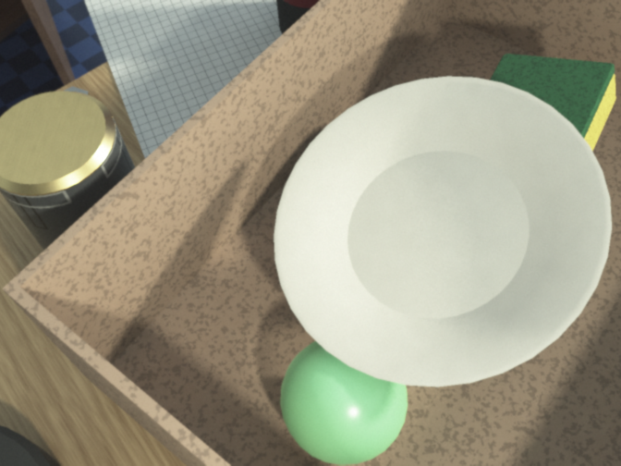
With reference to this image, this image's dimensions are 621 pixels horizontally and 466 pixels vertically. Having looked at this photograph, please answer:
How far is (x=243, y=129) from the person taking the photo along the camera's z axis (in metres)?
0.394

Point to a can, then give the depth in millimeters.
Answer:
(54, 159), 358 millimeters

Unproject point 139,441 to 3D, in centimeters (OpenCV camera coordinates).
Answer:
(-9.9, 12.0, 38.6)

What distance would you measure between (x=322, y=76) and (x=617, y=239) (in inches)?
8.59

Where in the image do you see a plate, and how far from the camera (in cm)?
[443, 231], 35.4 cm

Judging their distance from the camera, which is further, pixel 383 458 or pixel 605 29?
pixel 605 29

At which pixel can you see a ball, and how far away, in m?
(340, 408), 0.324 m

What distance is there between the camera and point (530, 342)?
0.305 meters

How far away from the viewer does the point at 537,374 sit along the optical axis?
393 millimetres

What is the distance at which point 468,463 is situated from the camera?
1.209 feet

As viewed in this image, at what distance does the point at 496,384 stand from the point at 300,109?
0.208m

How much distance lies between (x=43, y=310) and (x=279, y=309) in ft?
0.523

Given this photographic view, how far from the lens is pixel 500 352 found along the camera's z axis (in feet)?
1.014

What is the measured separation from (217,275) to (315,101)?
0.435 feet

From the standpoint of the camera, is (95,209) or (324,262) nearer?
(95,209)

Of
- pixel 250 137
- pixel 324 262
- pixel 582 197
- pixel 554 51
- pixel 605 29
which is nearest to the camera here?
pixel 582 197

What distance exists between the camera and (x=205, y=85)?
53.1 centimetres

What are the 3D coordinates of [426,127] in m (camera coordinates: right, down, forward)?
(0.064, -0.059, 0.374)

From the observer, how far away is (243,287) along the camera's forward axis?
43.3cm

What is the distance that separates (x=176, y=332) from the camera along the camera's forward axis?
41.8 centimetres
